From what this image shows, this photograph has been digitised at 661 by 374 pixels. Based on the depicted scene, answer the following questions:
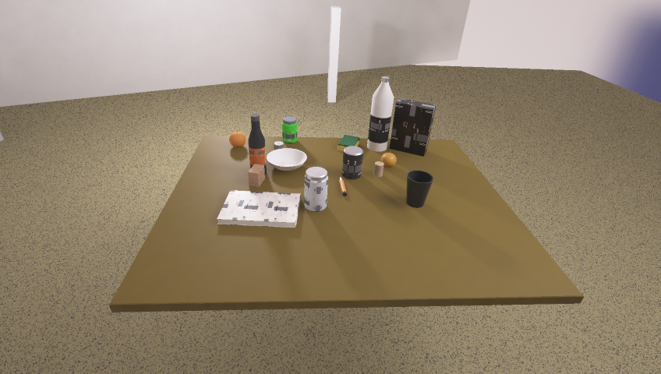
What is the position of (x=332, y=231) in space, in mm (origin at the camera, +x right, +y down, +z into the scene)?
(6, 135, 1122)

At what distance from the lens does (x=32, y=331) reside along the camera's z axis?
4.948 feet

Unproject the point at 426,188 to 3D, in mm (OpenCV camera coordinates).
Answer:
(315, 4, 1201)

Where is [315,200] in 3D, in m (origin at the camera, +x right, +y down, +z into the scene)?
(-0.049, 0.044, 1.173)

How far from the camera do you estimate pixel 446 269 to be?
100.4cm

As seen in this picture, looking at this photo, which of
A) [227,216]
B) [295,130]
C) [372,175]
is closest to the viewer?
[227,216]

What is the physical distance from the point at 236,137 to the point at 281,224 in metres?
0.58

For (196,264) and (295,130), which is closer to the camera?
(196,264)

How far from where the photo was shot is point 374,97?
150.6 cm

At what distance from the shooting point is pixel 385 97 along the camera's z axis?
148.6cm

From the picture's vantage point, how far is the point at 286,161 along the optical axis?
1480 mm

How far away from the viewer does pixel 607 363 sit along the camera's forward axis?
59.39 inches

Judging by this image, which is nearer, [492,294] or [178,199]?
[492,294]

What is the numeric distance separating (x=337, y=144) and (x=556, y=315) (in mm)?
1289

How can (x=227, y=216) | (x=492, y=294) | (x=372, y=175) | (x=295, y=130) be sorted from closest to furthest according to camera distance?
(x=492, y=294), (x=227, y=216), (x=372, y=175), (x=295, y=130)

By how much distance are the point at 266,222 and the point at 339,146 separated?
593 mm

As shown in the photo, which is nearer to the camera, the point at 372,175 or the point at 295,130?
the point at 372,175

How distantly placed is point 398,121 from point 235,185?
28.74 inches

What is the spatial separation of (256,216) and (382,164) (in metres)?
0.53

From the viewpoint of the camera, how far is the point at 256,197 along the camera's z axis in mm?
1222

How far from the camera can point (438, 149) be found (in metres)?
1.66

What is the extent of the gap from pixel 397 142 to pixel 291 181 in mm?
531

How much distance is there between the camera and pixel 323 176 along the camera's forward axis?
1.14 m
